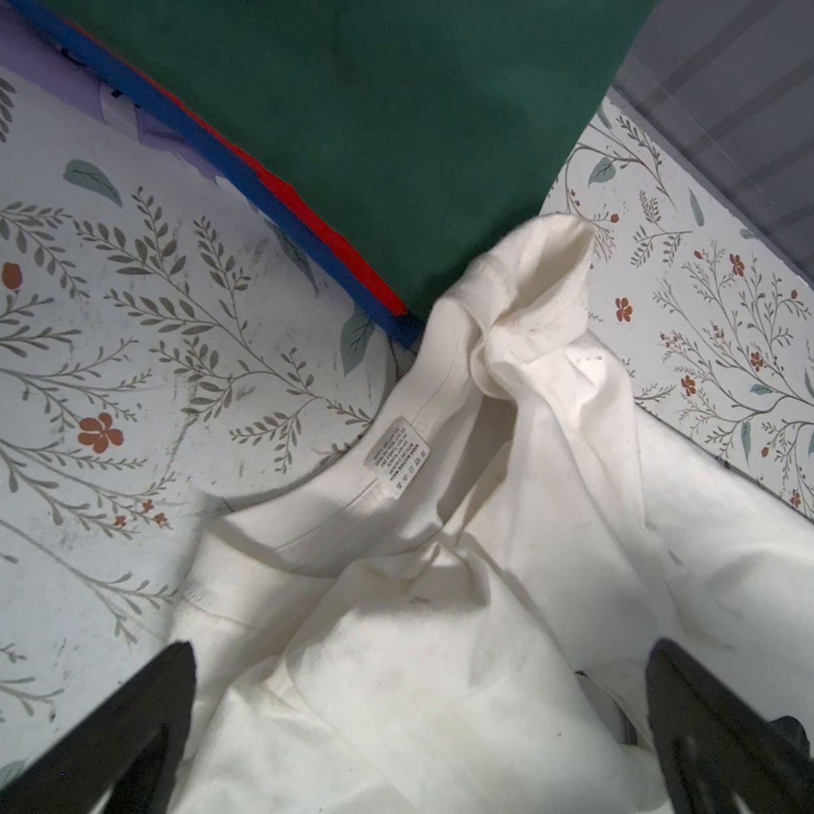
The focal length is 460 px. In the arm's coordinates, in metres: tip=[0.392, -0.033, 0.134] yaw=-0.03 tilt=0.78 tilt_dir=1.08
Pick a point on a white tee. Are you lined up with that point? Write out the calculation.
White tee: pixel (524, 532)
Going straight down, the gripper lands at: (304, 591)
Offset right in the picture ≈ 0.107 m
Offset up in the picture ≈ 0.022 m
Picture right, in the arm's axes = (cos(yaw), sin(yaw)) = (cos(-0.03), sin(-0.03)) = (1.000, -0.030)
Picture up, in the arm's axes = (-sin(yaw), cos(yaw)) = (0.030, 1.000)
Move = offset right × picture right + offset up × picture up = 0.107 × (1.000, -0.030) + 0.022 × (0.030, 1.000) = (0.108, 0.019) m
Goal = tip + move = (0.392, -0.033) + (0.108, 0.019) = (0.500, -0.014) m
Length of the move = √(0.108² + 0.019²) = 0.110 m
Lined up (within 0.02 m)? 0.110 ≥ 0.02, so no
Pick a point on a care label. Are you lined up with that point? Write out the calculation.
Care label: pixel (397, 456)
Going straight down, the gripper lands at: (304, 591)
Offset right in the picture ≈ 0.044 m
Offset up in the picture ≈ 0.057 m
Picture right, in the arm's axes = (cos(yaw), sin(yaw)) = (cos(-0.03), sin(-0.03)) = (1.000, -0.030)
Picture up, in the arm's axes = (-sin(yaw), cos(yaw)) = (0.030, 1.000)
Move = offset right × picture right + offset up × picture up = 0.044 × (1.000, -0.030) + 0.057 × (0.030, 1.000) = (0.046, 0.056) m
Goal = tip + move = (0.392, -0.033) + (0.046, 0.056) = (0.438, 0.023) m
Length of the move = √(0.046² + 0.056²) = 0.072 m
Lined up (within 0.02 m)? 0.072 ≥ 0.02, so no
